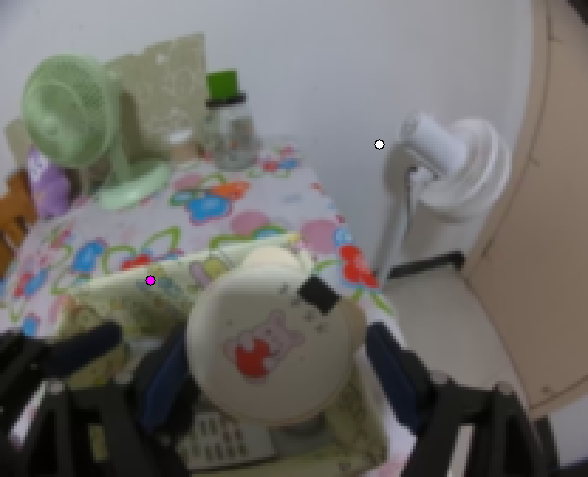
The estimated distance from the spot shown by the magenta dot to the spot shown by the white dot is 65.7 centimeters.
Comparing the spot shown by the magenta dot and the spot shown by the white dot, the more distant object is the spot shown by the white dot.
